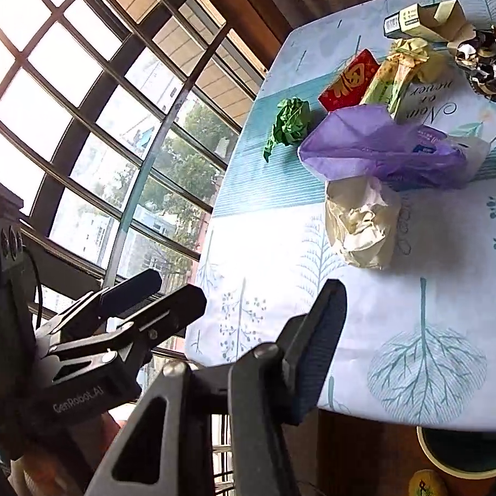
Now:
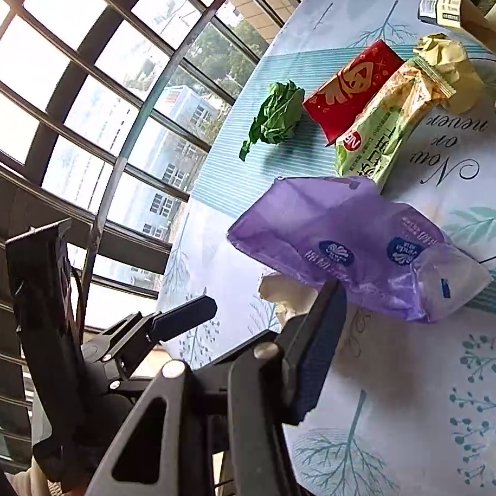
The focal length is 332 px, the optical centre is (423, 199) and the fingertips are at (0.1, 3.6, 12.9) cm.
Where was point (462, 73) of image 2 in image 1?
[428, 52]
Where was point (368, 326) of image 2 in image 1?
[410, 224]
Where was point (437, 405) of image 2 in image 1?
[487, 256]
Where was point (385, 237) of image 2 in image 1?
[410, 145]
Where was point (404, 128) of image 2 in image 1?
[400, 89]
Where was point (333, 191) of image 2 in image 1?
[368, 118]
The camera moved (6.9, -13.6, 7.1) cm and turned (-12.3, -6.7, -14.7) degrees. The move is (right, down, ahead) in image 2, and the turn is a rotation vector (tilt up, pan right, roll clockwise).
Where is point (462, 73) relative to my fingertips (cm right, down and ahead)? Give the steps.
Match in image 1: (428, 52)
Lens distortion: too large to triangulate
Estimated depth ≈ 24.3 cm
Right of the camera ≈ 3.0 cm
Down from the camera ≈ -9.7 cm
From the fingertips = (right, down, depth) - fingertips = (3.0, -9.7, 24.3) - (0.1, 3.6, 12.9) = (2.9, -13.3, 11.4) cm
Would the fingertips close on that exact spot? no
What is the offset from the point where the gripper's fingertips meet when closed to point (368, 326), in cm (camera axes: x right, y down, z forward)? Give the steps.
Match in image 1: (410, 224)
Lens distortion: small
With the camera's turn undone = (410, 224) rotated by (12.3, 6.7, 14.7) degrees = (452, 154)
Parallax in y = 154 - 326 = -172 px
Pixels from centre = 154 - 199 = -45 px
Depth = (focal length · move down - pixels from centre · move ahead) / parallax = (332 · (-13.6) - (-45) · 7.1) / (-172) = (-4515.2 - (-319.5)) / (-172) = -4195.7 / (-172) = 24.4 cm
Right of the camera ≈ -4.3 cm
Down from the camera ≈ 10.0 cm
From the fingertips = (right, down, depth) - fingertips = (-4.3, 10.0, 24.4) - (0.1, 3.6, 12.9) = (-4.4, 6.4, 11.5) cm
Would the fingertips close on that exact spot? no
